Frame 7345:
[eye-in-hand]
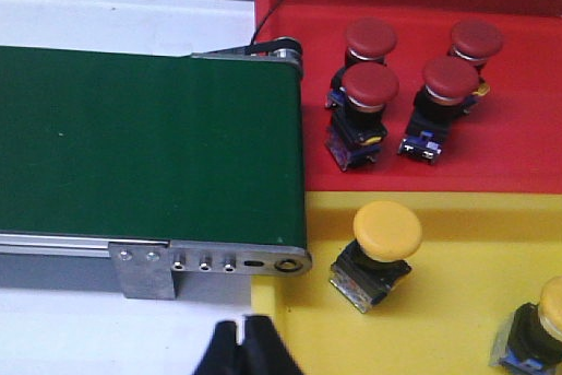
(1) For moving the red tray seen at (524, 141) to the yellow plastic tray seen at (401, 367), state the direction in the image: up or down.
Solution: Down
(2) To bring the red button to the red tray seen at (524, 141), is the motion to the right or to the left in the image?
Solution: Right
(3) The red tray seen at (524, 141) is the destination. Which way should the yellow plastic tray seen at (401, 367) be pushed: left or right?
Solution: Right
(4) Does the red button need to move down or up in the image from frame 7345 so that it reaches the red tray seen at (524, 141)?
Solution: Down
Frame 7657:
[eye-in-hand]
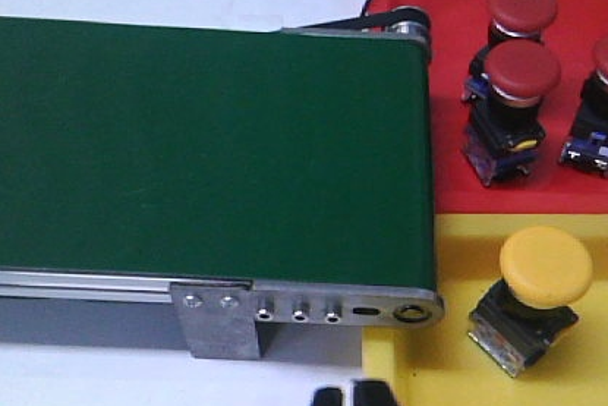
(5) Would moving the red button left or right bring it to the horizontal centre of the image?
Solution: Left
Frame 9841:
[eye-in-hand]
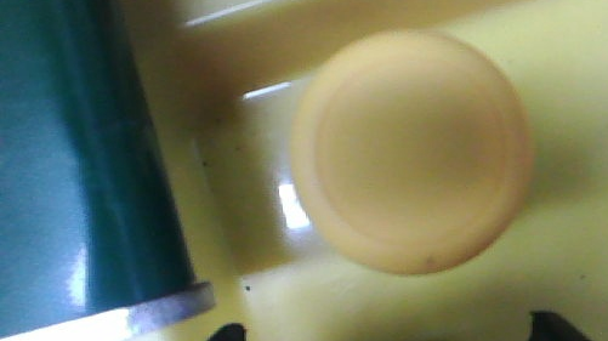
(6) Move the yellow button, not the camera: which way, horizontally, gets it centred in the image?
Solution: Left
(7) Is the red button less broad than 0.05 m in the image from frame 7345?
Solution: Yep
